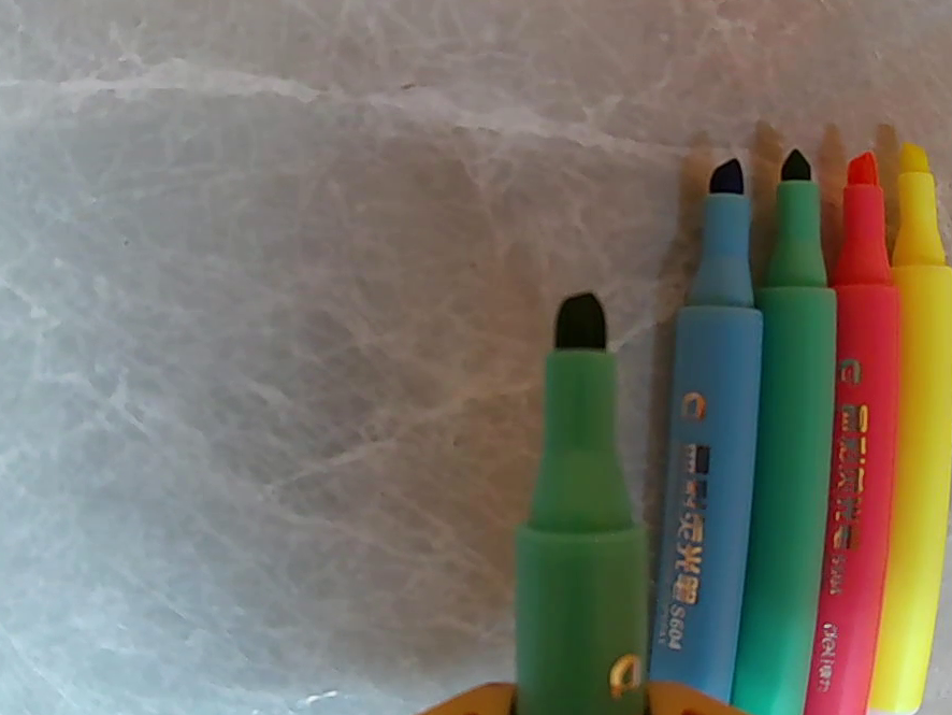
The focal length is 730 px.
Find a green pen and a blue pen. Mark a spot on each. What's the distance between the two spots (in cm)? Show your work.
Green pen: pixel (581, 541), depth ≈ 7.1 cm
Blue pen: pixel (715, 396), depth ≈ 11.3 cm
Offset in the image plane ≈ 2.5 cm
Depth offset = 11.3 - 7.1 = 4.2 cm
Distance = √(offset in the image plane² + depth offset²) = √(2.5² + 4.2²) = 4.9 cm
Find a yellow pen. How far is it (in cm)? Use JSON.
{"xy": [925, 281], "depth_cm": 12.5}
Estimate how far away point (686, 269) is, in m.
0.13
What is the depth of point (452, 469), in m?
0.12
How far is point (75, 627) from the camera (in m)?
0.10
